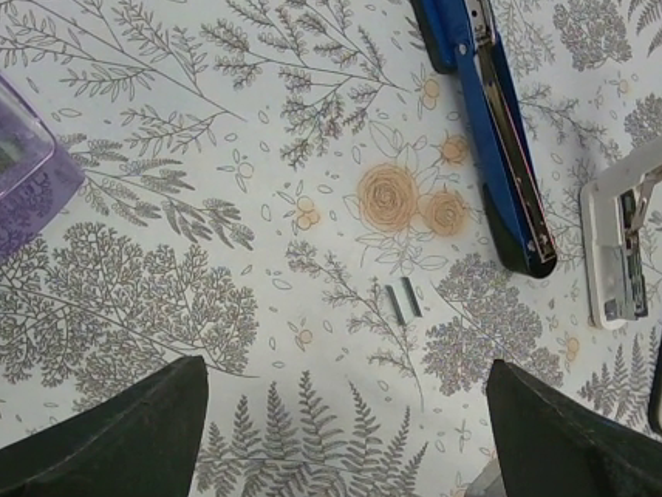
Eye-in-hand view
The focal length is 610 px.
Report the depth value at the surface at 608,152. Measure in millimeters.
Answer: It's roughly 429mm from the lens.
Next, the distance between the surface at 375,327 and the surface at 509,429. Measure in millimeters.
Answer: Straight line: 224mm.
Tell me how far into the scene the surface at 509,429 sits, measured from the camera. Measure in millimeters.
Answer: It's 128mm away.
